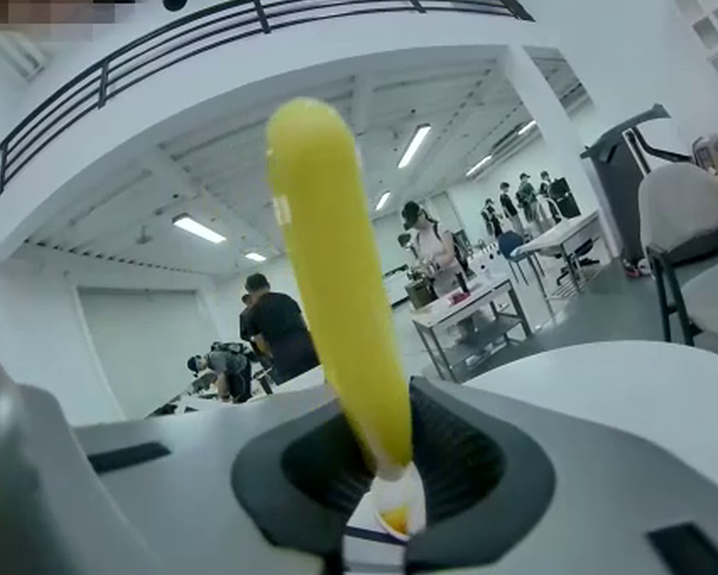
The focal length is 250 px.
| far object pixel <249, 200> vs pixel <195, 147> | pixel <249, 200> |
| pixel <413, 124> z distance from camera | 3.17 m |
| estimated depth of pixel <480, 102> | 2.72 m |
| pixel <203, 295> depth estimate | 5.19 m |
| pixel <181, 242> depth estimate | 3.89 m |
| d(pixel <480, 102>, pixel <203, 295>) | 6.16 m |
